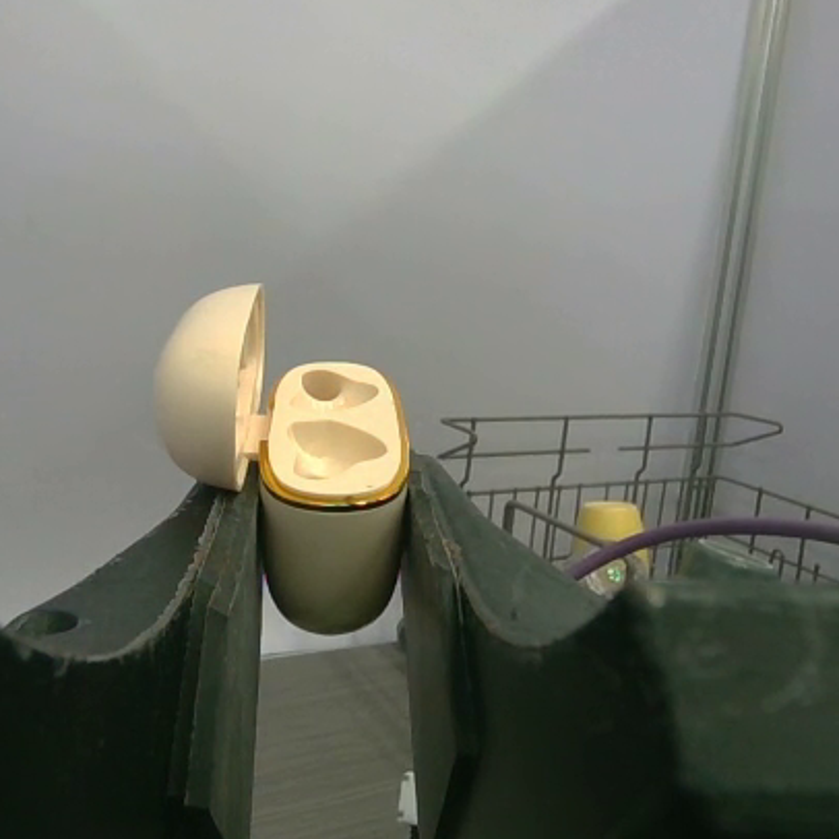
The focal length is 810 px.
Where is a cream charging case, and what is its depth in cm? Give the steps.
Pixel: (331, 445)
Opposite edges: (196, 302), (395, 581)
Size in pixels = √((395 − 196)² + (581 − 302)²) = 343 px
Actual size ≈ 5.3 cm
Distance = focal length × actual size ÷ size in pixels = 810 × 5.3 ÷ 343 = 12.5 cm
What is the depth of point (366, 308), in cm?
79.3
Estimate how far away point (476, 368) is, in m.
0.86
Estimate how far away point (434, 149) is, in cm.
79.7
